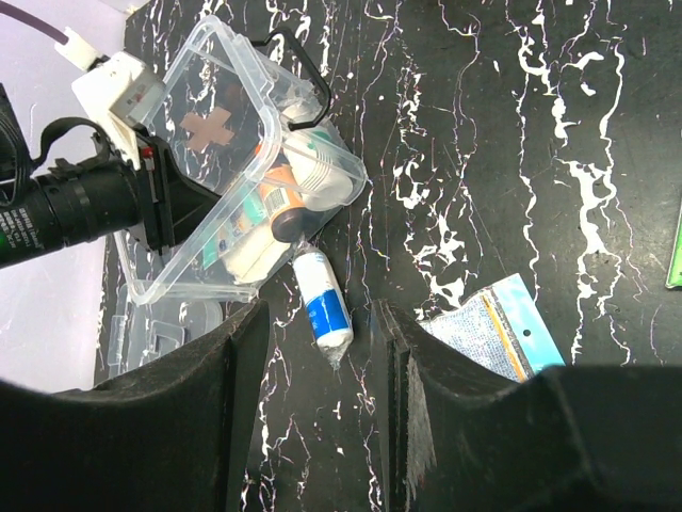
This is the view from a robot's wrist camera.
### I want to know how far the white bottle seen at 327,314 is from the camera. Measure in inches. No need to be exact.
The white bottle seen at 327,314 sits about 14 inches away.

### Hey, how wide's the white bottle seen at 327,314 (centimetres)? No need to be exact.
It's about 3 centimetres across.

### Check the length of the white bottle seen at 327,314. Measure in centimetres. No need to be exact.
Roughly 11 centimetres at its longest.

